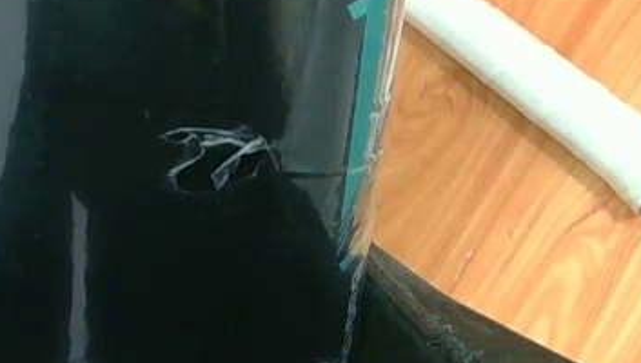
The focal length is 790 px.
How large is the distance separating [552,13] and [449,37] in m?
0.05

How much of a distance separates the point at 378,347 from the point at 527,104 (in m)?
0.23

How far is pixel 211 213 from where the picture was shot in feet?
0.29

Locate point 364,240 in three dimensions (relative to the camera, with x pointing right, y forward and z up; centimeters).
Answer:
(0.6, 11.5, -0.8)

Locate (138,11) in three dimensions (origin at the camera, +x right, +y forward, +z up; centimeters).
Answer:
(-1.8, 7.7, 1.7)

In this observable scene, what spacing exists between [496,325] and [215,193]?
44 mm

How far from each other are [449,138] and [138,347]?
10.71 inches

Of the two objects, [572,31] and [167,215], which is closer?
[167,215]

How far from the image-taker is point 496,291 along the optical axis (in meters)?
0.34

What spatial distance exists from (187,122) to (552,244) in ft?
0.91

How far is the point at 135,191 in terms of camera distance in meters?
0.09

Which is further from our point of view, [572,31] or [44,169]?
[572,31]

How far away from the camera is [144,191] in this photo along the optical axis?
0.09 metres

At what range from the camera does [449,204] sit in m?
0.35

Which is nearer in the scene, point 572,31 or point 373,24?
point 373,24

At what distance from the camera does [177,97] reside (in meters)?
0.08

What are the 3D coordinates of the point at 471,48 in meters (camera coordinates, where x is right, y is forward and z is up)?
(0.060, 0.341, 0.056)

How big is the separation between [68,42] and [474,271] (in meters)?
0.28

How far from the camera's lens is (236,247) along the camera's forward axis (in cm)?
9.3

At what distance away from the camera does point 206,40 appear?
81 millimetres

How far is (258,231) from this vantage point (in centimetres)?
9.4
